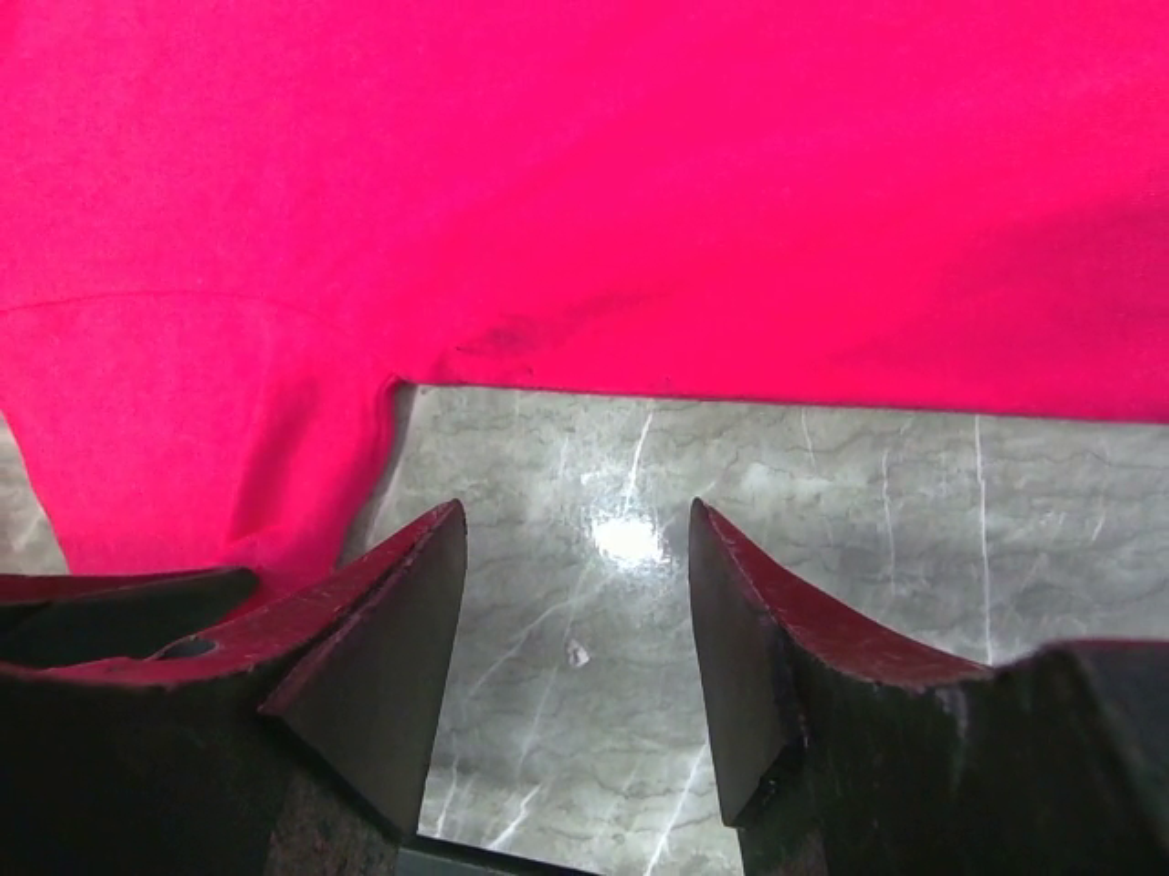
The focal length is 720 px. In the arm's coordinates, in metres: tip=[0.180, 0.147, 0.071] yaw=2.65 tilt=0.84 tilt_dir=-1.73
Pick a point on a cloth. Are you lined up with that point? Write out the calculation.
Cloth: at (278, 210)
Going straight down, the gripper lands at: (660, 478)
Offset right in the picture ≈ -0.132 m
Offset up in the picture ≈ 0.086 m
Picture right, in the arm's axes = (cos(yaw), sin(yaw)) = (cos(2.65), sin(2.65)) = (-0.882, 0.472)
Picture up, in the arm's axes = (-sin(yaw), cos(yaw)) = (-0.472, -0.882)
Move = offset right * picture right + offset up * picture up = -0.132 * (-0.882, 0.472) + 0.086 * (-0.472, -0.882) = (0.076, -0.138) m
Goal = tip + move = (0.180, 0.147) + (0.076, -0.138) = (0.256, 0.009) m
Length of the move = sqrt(0.076^2 + (-0.138)^2) = 0.158 m
Lined up (within 0.02 m)? 0.158 >= 0.02, so no
